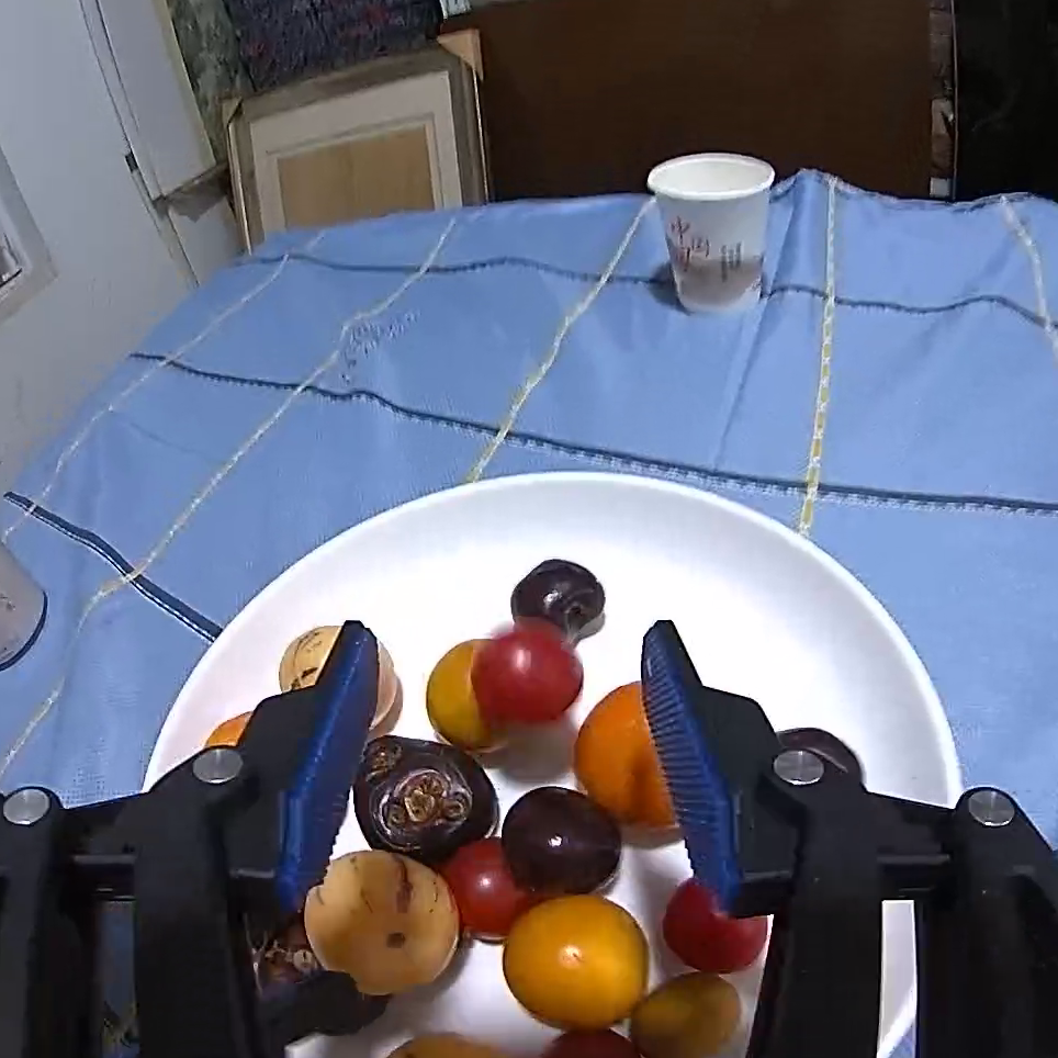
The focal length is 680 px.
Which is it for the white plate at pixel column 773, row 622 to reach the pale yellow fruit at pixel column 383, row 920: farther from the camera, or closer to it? closer
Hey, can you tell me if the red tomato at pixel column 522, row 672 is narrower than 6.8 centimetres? yes
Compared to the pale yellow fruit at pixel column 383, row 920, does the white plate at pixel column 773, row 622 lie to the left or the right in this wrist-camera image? right
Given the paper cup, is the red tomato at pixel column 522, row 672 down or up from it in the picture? down
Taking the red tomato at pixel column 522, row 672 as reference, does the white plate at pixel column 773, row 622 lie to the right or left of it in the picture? right
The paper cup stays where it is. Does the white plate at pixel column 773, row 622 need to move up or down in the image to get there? up
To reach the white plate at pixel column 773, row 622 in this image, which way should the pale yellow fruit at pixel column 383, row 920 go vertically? up
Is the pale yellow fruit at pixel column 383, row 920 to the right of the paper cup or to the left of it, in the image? left
